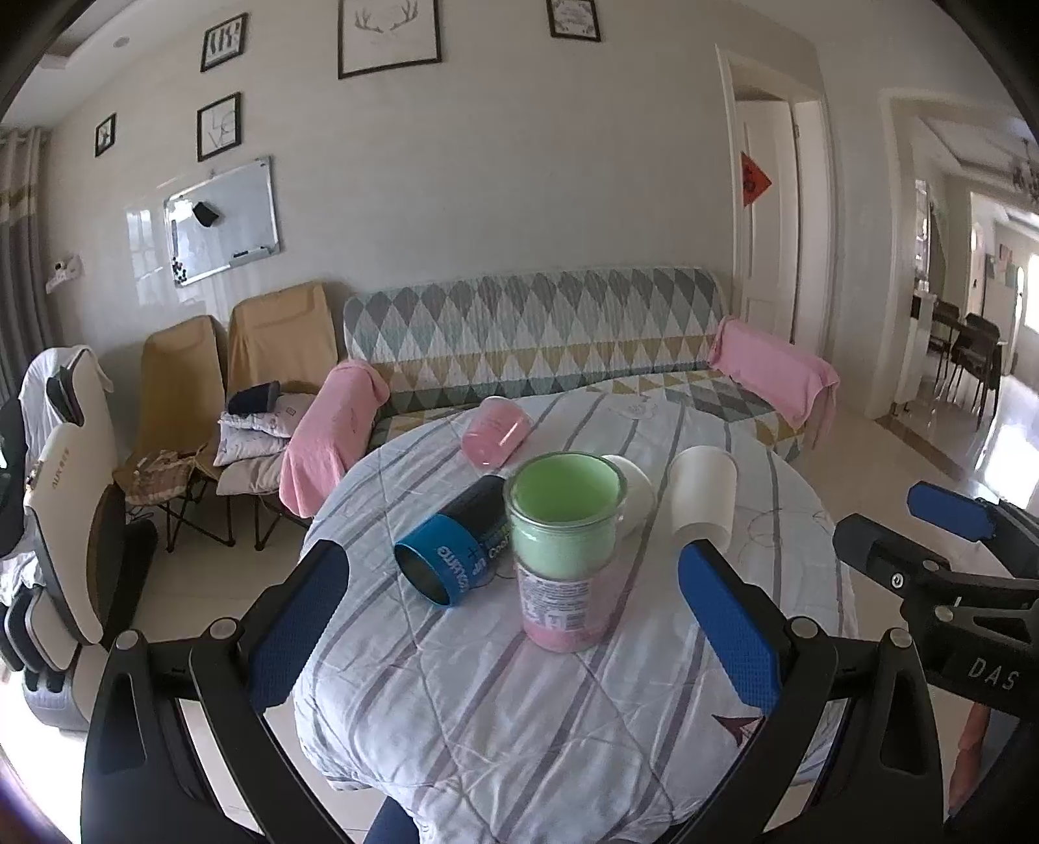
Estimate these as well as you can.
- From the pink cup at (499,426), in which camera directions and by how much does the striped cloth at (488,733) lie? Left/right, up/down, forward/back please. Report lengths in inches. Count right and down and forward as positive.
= [-0.1, +7.6, -10.4]
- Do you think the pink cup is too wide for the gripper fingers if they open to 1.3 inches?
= Yes
